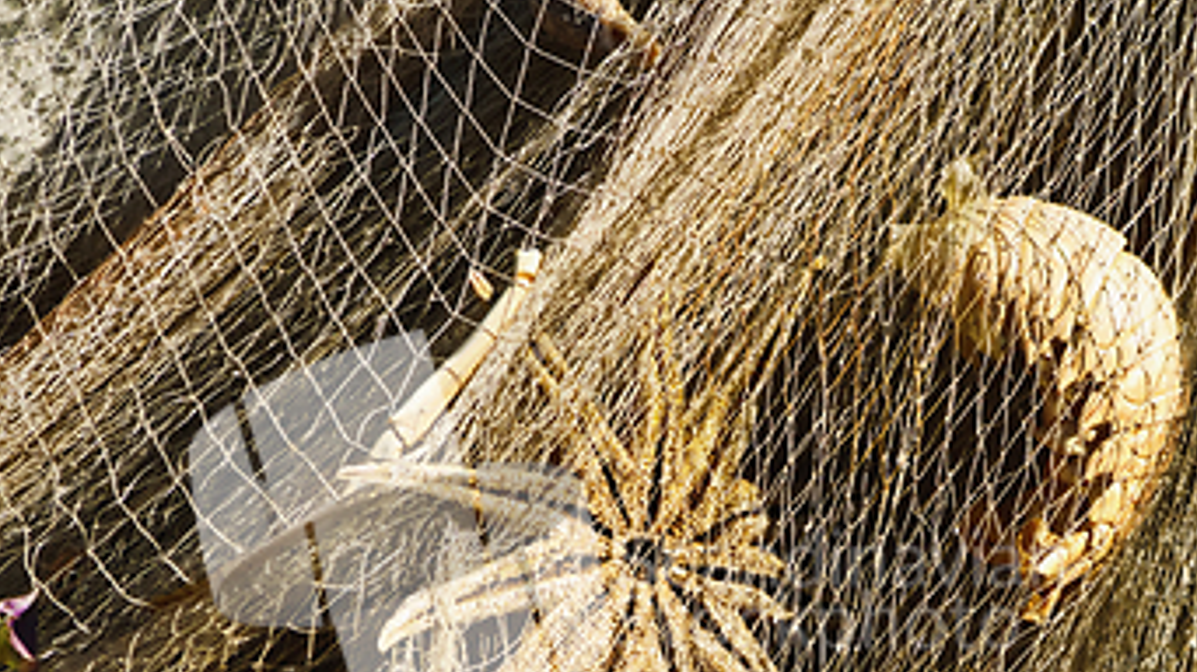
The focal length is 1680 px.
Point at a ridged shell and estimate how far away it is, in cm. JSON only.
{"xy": [1072, 358], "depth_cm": 59.0}
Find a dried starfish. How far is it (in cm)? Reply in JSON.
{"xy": [617, 593], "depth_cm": 58.8}
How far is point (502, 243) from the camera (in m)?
0.607
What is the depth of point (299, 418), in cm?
60.6
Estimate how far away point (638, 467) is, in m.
0.586
